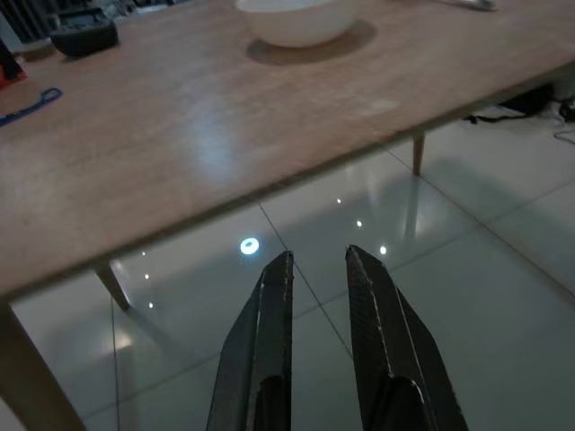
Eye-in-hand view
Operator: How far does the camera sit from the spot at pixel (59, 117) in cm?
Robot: around 34.7 centimetres
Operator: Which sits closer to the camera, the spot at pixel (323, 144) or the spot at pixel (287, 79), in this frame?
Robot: the spot at pixel (323, 144)
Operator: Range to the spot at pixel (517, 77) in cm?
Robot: around 26.8 centimetres
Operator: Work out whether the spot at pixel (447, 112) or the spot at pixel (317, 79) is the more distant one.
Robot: the spot at pixel (317, 79)
